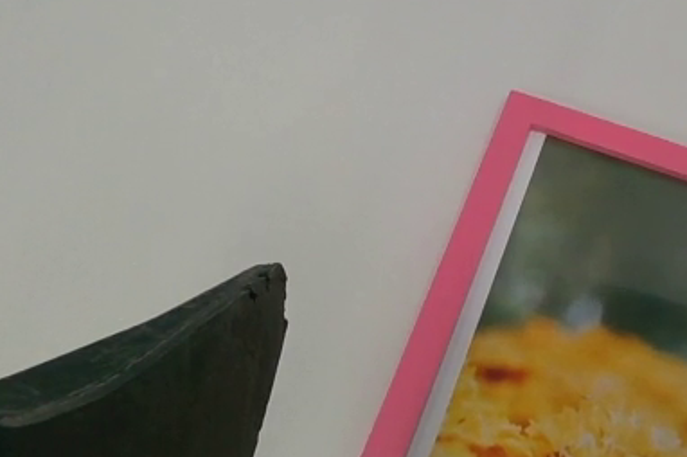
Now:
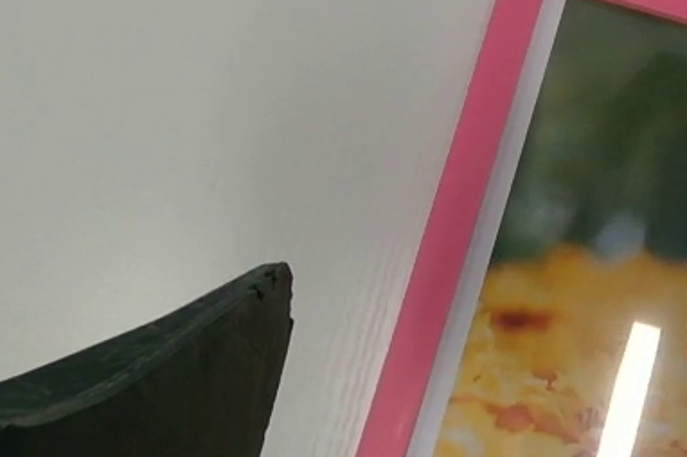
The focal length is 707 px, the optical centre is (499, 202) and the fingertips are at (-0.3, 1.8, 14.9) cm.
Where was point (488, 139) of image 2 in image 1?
[481, 231]
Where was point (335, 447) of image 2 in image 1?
out of view
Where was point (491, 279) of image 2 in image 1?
[478, 339]
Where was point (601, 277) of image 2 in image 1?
[568, 344]
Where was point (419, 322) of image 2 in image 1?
[415, 370]
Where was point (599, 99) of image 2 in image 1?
[569, 212]
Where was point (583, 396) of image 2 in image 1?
[552, 442]
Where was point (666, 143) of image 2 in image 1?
[620, 246]
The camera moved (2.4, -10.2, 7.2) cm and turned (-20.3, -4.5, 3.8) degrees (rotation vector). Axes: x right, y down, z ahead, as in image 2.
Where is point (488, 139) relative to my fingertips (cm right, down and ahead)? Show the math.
In image 1: (481, 231)
Lens distortion: small
Corrected for the turn = (481, 231) rotated by (20.3, 4.5, -3.8) degrees = (531, -28)
Disparity in y = -28 - 139 = -167 px
Pixels from centre = -28 - 202 = -230 px
Depth = (focal length * move down - pixels from centre * move ahead) / disparity = (707 * (-10.2) - (-230) * 7.2) / (-167) = (-7211.4 - (-1656)) / (-167) = -5555.4 / (-167) = 33.3 cm
Right of the camera = (x - centre x) * depth / focal length = (488 - 499) * 33.3 / 707 = -0.5 cm
Down from the camera = (y - centre y) * depth / focal length = (139 - 202) * 33.3 / 707 = -3.0 cm
Offset = (right, down, depth) - fingertips = (-0.5, -3.0, 33.3) - (-0.3, 1.8, 14.9) = (-0.2, -4.8, 18.4) cm
Would closing now pinch that exact spot? no
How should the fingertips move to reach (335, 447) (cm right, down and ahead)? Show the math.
In image 1: out of view, so can't triangulate
Depth ~ 31.9 cm
Right of the camera = (x - centre x) * depth / focal length = (335 - 499) * 31.9 / 707 = -7.4 cm
Down from the camera = (y - centre y) * depth / focal length = (447 - 202) * 31.9 / 707 = 11.1 cm
Offset = (right, down, depth) - fingertips = (-7.4, 11.1, 31.9) - (-0.3, 1.8, 14.9) = (-7.1, 9.3, 17.0) cm
Would closing now pinch that exact spot? no
